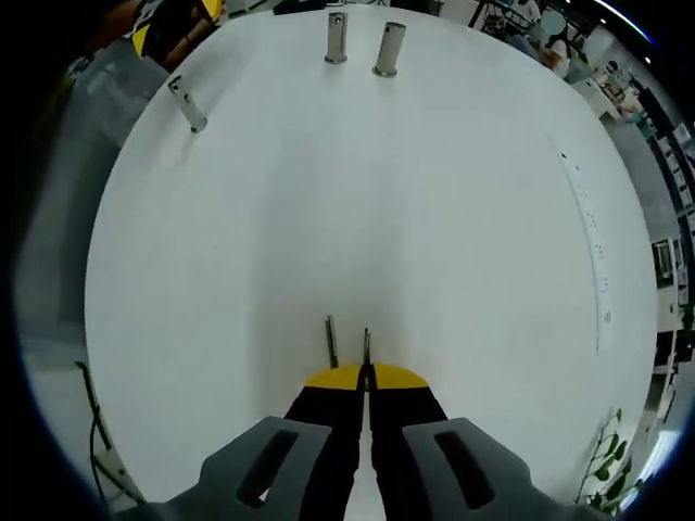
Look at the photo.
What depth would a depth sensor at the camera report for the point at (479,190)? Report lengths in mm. 158 mm
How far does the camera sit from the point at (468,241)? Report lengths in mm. 147 mm
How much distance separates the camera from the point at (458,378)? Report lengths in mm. 126 mm
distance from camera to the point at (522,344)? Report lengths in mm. 135 mm
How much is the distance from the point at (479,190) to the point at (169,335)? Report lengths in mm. 254 mm
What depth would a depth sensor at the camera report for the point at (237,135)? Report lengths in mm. 149 mm
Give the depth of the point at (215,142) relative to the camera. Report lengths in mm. 146 mm
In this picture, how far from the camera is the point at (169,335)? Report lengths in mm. 112 mm
